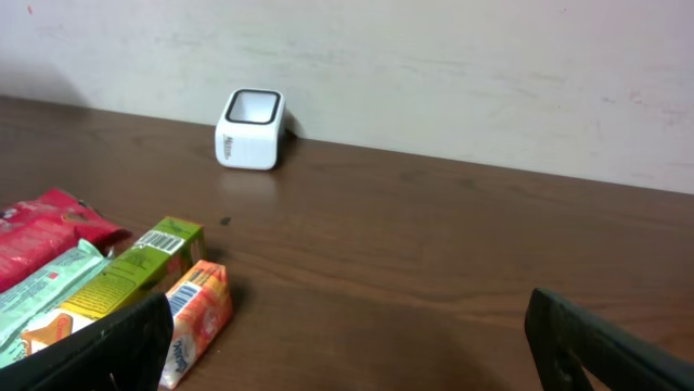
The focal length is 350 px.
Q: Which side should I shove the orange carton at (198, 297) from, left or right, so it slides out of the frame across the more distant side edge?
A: left
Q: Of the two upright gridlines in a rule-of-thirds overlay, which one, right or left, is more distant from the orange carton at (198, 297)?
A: right
